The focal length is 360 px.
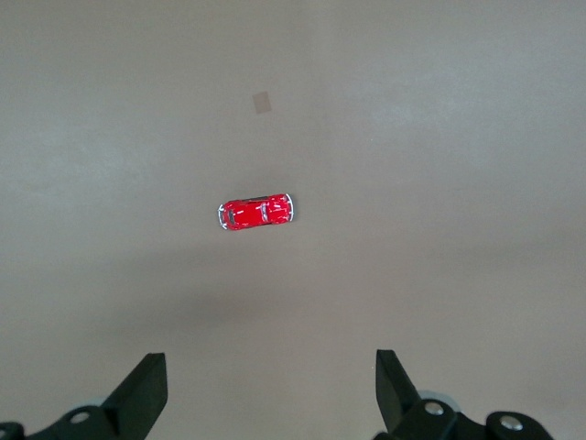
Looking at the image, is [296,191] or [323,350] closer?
[296,191]

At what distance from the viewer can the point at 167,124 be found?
0.550 metres

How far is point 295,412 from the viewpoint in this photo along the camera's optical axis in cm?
62.3

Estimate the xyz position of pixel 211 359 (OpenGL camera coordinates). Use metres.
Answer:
(-0.145, -0.235, -0.612)

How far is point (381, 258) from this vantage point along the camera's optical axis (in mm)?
572

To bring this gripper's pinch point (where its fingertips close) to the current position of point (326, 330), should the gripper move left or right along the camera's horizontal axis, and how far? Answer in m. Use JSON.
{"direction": "right", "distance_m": 0.062}

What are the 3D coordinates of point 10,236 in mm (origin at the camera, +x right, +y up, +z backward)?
(-477, -22, -588)

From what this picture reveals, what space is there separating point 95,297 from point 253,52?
47.6 cm

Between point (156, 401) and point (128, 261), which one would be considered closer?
point (156, 401)

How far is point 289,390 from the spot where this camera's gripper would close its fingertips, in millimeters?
505

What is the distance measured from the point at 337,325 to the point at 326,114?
34.2 centimetres

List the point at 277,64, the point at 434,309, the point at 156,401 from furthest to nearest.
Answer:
1. the point at 434,309
2. the point at 277,64
3. the point at 156,401

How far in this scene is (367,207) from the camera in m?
0.559

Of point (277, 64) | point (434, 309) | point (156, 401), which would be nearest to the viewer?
point (156, 401)

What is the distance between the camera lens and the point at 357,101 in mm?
533

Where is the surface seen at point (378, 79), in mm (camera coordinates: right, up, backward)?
(123, 216, -527)

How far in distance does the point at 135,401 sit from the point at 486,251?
1.874 ft

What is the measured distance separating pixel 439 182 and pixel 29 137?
0.651 m

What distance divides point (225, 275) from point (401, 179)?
32.2 cm

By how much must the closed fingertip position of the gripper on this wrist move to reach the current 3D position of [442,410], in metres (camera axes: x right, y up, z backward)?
(0.053, 0.008, 0.062)

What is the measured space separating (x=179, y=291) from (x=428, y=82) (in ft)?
1.681

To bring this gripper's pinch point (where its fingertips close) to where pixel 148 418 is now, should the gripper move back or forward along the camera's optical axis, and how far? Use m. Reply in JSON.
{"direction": "back", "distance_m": 0.034}

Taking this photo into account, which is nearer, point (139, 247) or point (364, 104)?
point (364, 104)

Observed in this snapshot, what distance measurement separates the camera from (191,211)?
1.875ft

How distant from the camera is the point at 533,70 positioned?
517 millimetres

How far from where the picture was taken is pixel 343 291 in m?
0.583

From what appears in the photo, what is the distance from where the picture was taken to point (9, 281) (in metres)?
0.600
